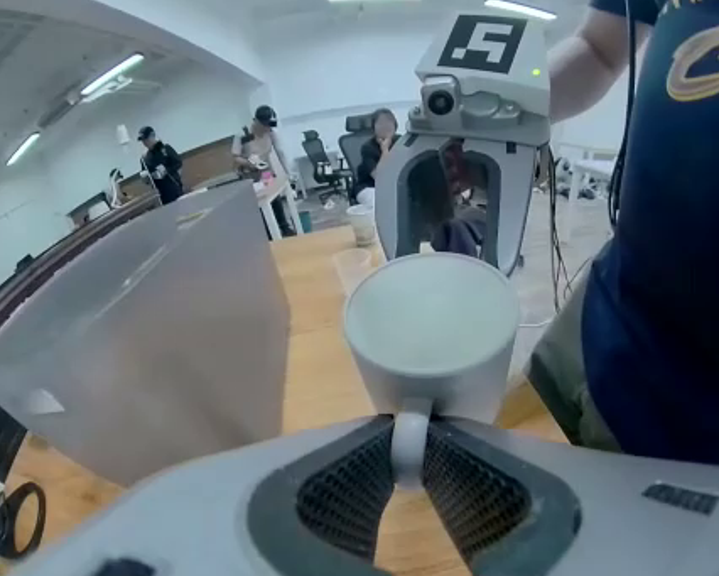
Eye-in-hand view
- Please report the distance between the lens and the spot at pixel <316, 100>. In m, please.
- Roughly 3.960 m from the viewpoint.
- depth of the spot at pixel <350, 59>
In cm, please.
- It's about 358.2 cm away.
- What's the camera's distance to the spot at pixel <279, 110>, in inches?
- 157.6 in, roughly.
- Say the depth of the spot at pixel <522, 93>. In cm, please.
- It's about 11.4 cm away.
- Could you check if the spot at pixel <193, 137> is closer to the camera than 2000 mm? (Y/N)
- N
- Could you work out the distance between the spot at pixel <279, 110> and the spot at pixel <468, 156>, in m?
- About 5.149 m, straight-line.
